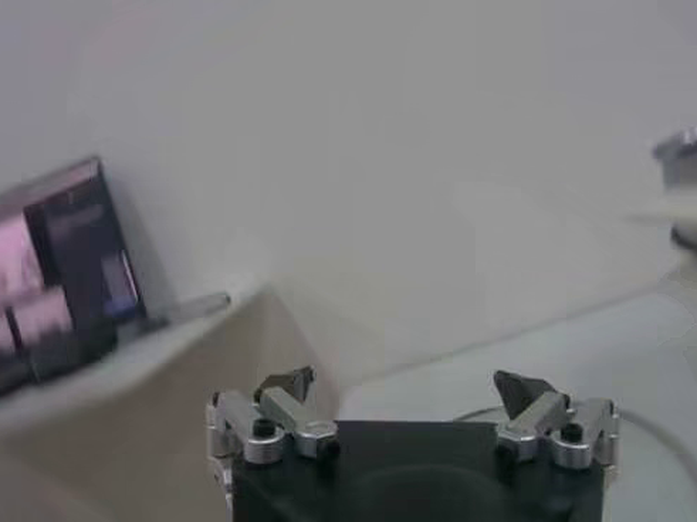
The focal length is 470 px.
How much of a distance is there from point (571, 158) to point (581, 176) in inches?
1.13

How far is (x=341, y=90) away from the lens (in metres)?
0.66

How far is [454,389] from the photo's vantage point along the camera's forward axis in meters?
0.58

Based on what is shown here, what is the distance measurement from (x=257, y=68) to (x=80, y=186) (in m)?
0.33

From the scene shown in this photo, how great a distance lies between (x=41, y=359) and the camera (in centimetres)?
46.7

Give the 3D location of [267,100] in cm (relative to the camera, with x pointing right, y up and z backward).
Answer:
(-11.5, 23.2, -68.5)

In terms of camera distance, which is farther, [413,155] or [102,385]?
[413,155]

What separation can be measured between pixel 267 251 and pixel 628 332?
50.9 centimetres

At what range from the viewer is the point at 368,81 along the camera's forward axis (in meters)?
0.65

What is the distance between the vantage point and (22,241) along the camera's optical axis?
0.77m

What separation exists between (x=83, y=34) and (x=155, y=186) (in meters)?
0.24

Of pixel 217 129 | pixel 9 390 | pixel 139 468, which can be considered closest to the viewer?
pixel 9 390

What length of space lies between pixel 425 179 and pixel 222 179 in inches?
12.03

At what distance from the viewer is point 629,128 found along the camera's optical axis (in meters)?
0.59

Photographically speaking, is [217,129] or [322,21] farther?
[217,129]

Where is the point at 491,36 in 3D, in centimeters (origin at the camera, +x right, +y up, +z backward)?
(19.2, 30.0, -60.7)

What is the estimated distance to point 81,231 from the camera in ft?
2.43

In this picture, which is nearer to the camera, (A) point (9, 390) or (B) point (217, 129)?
(A) point (9, 390)

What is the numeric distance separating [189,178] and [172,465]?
19.59 inches

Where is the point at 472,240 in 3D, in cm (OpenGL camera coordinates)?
(17.8, 2.9, -65.9)

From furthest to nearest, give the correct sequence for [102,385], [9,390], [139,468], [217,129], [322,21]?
[139,468]
[217,129]
[322,21]
[9,390]
[102,385]

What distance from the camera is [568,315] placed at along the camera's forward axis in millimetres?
645

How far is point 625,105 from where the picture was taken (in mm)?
587
